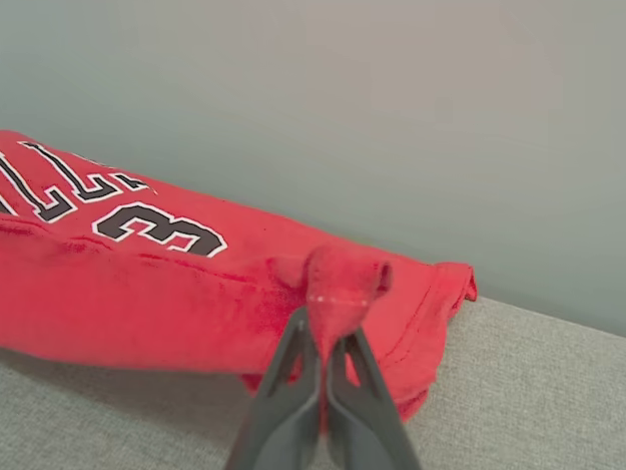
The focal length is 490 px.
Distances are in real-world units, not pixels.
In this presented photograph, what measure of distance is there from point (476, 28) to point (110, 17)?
330 millimetres

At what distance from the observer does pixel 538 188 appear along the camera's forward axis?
1.331 feet

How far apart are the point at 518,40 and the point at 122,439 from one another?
34.3 centimetres

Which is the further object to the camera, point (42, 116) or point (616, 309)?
point (42, 116)

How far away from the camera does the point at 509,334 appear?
0.266 meters

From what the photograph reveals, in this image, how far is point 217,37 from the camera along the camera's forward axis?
0.438m

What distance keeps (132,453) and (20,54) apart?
534 mm

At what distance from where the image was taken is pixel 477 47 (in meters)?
0.359

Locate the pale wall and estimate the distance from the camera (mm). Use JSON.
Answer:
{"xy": [468, 67], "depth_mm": 370}

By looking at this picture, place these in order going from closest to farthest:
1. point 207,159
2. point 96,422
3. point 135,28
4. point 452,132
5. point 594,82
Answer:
point 96,422, point 594,82, point 452,132, point 135,28, point 207,159

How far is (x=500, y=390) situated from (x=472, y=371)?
0.015 meters

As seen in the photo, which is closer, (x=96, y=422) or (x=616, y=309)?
(x=96, y=422)

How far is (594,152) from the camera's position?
1.220 feet

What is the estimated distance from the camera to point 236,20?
1.379 ft

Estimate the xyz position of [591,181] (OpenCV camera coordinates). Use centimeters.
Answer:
(21.5, -4.1, 38.6)

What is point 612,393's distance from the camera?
23.8 cm

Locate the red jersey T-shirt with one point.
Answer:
[66,287]

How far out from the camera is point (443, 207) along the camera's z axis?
0.453 metres

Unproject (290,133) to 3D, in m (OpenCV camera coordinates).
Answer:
(-0.021, -0.094, 0.470)
